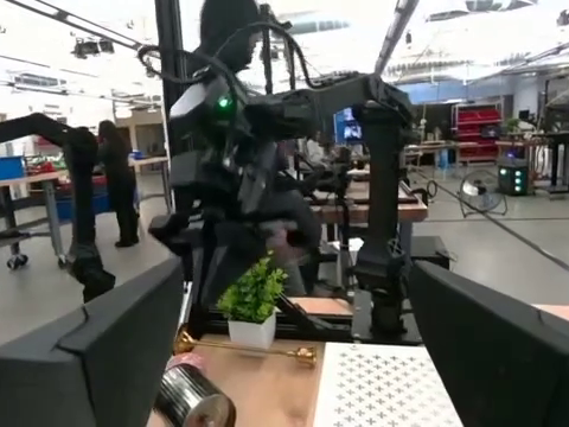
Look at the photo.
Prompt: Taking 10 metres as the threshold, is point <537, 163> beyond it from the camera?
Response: No.

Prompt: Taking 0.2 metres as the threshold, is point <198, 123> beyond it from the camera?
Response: Yes.

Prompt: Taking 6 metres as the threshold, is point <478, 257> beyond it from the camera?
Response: No.

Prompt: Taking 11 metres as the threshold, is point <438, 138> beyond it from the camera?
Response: No.

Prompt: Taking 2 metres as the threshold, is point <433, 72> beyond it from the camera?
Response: Yes.

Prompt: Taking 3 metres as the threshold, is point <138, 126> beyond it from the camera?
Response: Yes.

